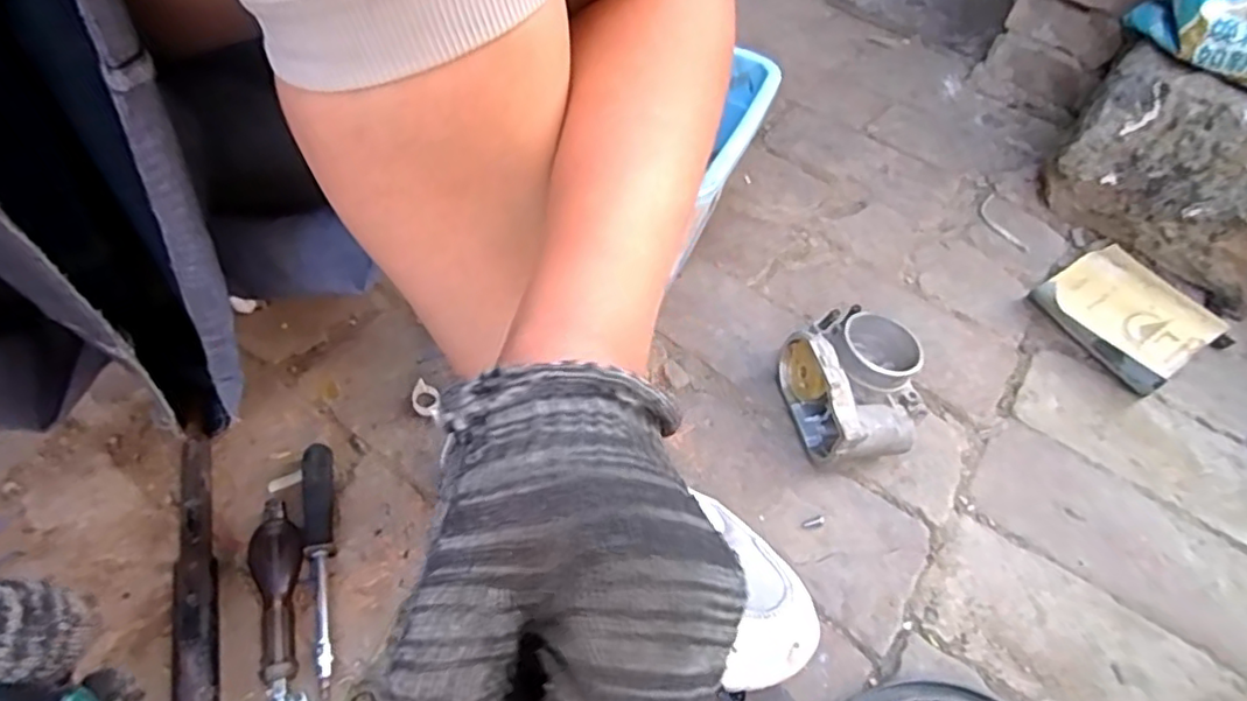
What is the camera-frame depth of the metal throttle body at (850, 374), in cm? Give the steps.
Opposite edges: (850, 306), (850, 462)
Physical size parallel to the image plane ≈ 12.9 cm
Size in pixels = 462 − 306 = 156 px
Focal length ≈ 690 px
Distance from the camera = focal length × physical size / size in pixels = 690 × 12.9 / 156 = 57.1 cm
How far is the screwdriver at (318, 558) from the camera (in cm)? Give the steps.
Opposite edges: (321, 443), (321, 698)
Physical size parallel to the image plane ≈ 17.1 cm
Size in pixels = 698 − 443 = 255 px
Distance from the camera = focal length × physical size / size in pixels = 690 × 17.1 / 255 = 46.3 cm
